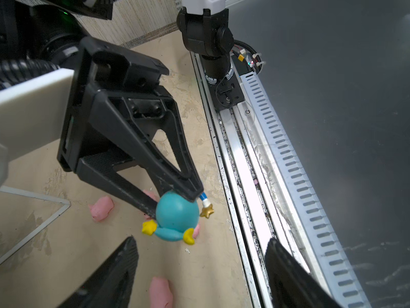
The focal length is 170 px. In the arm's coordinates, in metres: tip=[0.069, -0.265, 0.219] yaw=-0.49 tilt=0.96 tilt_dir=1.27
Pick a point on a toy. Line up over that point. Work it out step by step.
Toy: pixel (177, 213)
Spot straight below the gripper: (237, 244)
Gap right in the picture ≈ -0.015 m
Gap up in the picture ≈ 0.018 m
Picture right, in the arm's axes = (cos(yaw), sin(yaw)) = (cos(-0.49), sin(-0.49)) = (0.882, -0.471)
Picture up, in the arm's axes = (-sin(yaw), cos(yaw)) = (0.471, 0.882)
Move = gap right * picture right + gap up * picture up = -0.015 * (0.882, -0.471) + 0.018 * (0.471, 0.882) = (-0.005, 0.023) m
Goal = tip + move = (0.069, -0.265) + (-0.005, 0.023) = (0.064, -0.242) m
Length of the move = sqrt((-0.005)^2 + 0.023^2) = 0.024 m
Already lined up (within 0.02 m)? 0.024 >= 0.02, so no
